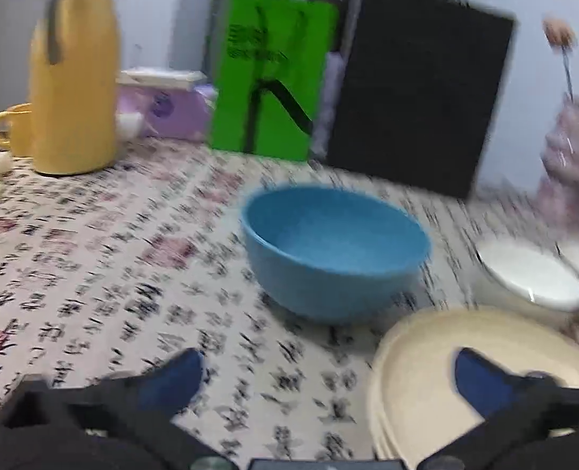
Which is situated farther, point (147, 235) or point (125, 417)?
point (147, 235)

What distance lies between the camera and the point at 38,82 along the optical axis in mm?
450

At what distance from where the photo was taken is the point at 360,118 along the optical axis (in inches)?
25.00

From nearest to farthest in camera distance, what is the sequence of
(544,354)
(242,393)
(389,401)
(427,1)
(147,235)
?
(389,401)
(242,393)
(544,354)
(147,235)
(427,1)

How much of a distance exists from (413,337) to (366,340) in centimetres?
5.3

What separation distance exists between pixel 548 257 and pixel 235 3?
1.960 feet

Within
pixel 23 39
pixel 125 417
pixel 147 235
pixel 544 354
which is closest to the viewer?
pixel 125 417

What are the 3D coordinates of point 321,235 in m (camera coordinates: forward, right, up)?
(0.384, 0.031, 0.000)

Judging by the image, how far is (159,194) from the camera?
495 mm

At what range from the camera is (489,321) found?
10.97 inches

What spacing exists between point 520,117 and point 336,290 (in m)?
1.731

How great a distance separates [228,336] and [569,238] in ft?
2.083

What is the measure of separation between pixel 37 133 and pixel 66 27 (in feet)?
0.518

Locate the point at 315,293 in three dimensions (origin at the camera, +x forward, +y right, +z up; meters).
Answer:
(0.266, 0.017, -0.039)

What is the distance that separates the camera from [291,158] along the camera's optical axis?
0.686 meters

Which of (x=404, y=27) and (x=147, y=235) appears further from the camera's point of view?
(x=404, y=27)

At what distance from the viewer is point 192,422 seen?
0.702 feet

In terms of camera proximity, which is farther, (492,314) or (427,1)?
(427,1)

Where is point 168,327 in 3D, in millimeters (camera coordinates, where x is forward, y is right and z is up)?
(286, -93, -69)

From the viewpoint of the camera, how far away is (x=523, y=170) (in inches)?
57.70

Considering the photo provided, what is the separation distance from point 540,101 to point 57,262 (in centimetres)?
173.3

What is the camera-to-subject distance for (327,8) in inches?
22.55

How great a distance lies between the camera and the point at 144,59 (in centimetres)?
269.3
